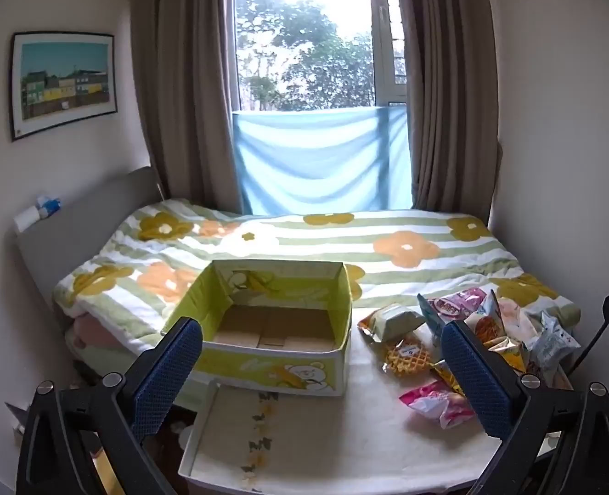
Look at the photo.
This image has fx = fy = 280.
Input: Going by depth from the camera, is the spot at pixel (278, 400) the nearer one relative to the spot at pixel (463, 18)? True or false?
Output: true
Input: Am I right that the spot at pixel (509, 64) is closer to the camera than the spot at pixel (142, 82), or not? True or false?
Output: true
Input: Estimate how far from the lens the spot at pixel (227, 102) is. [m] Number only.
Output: 1.47
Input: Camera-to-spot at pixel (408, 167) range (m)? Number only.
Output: 1.50
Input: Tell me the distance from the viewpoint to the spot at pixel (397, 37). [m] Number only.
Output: 1.28
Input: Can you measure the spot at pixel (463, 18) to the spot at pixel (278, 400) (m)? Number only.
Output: 1.82
